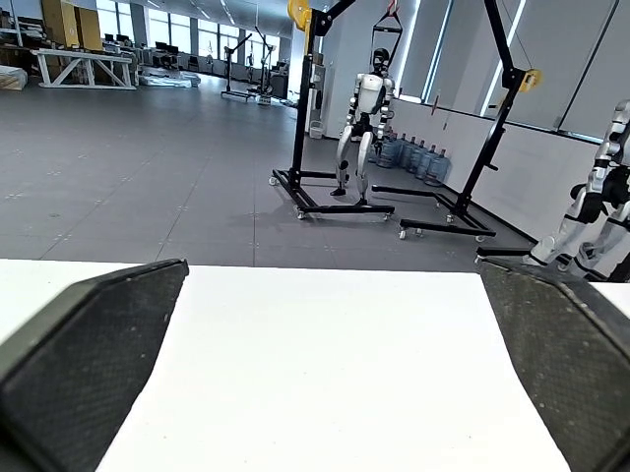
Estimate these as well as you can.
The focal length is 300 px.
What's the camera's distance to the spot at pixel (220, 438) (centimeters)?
Roughly 22 cm.
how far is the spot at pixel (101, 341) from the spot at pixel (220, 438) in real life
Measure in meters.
Roughly 0.20 m.
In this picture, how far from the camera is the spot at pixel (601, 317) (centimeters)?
Roughly 6 cm.
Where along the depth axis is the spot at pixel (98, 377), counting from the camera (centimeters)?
Roughly 6 cm.
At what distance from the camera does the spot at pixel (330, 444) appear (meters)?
Roughly 0.23 m.
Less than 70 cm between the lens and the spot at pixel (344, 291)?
Yes.
